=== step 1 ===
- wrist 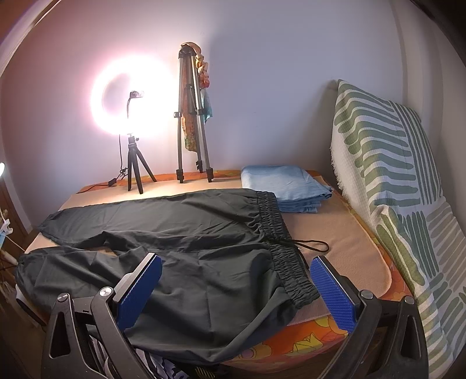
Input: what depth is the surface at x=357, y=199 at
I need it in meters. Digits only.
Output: 0.497
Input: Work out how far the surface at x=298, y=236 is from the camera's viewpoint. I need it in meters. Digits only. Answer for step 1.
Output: 0.428
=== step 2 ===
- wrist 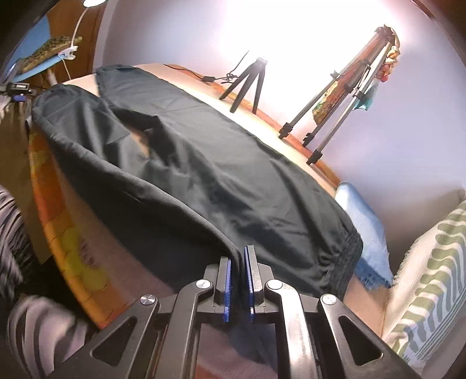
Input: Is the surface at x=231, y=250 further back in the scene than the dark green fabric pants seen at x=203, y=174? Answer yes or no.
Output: no
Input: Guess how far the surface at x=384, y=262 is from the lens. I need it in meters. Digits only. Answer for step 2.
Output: 0.353
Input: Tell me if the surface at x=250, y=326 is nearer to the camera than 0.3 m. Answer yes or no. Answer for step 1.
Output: yes
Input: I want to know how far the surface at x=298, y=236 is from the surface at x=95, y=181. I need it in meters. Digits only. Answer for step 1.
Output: 1.002
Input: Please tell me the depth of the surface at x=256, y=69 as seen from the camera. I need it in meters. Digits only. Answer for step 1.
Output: 0.541
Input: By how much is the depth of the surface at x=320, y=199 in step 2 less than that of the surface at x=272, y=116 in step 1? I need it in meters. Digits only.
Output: 0.302
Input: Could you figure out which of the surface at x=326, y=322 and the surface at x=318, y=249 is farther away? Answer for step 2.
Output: surface at x=318, y=249
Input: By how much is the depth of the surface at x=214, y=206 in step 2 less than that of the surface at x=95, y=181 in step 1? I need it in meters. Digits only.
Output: 0.518
